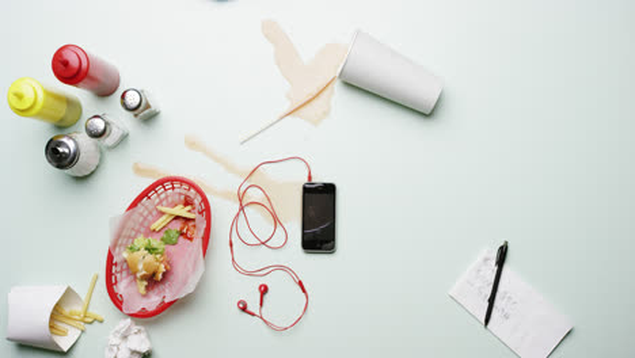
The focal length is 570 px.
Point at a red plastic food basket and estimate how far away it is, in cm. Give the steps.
Location: (151, 195)
Edge pixels: (117, 308), (191, 181)
Size in pixels = √((191 - 117)² + (308 - 181)²) = 147 px
Actual size ≈ 24.5 cm
Distance = focal length · actual size / size in pixels = 570 · 24.5 / 147 = 95.0 cm
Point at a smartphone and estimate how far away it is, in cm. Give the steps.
Location: (319, 217)
Edge pixels: (318, 183), (319, 251)
Size in pixels = √((319 - 318)² + (251 - 183)²) = 68 px
Actual size ≈ 11.1 cm
Distance = focal length · actual size / size in pixels = 570 · 11.1 / 68 = 93.0 cm
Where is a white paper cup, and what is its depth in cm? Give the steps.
Location: (390, 75)
Edge pixels: (349, 53), (437, 98)
Size in pixels = √((437 - 349)² + (98 - 53)²) = 99 px
Actual size ≈ 15.6 cm
Distance = focal length · actual size / size in pixels = 570 · 15.6 / 99 = 89.8 cm
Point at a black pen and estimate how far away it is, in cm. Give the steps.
Location: (495, 280)
Edge pixels: (486, 326), (505, 242)
Size in pixels = √((505 - 486)² + (326 - 242)²) = 86 px
Actual size ≈ 13.9 cm
Distance = focal length · actual size / size in pixels = 570 · 13.9 / 86 = 92.1 cm
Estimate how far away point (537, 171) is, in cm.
93.8
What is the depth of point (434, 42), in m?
0.947
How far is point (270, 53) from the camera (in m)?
0.957
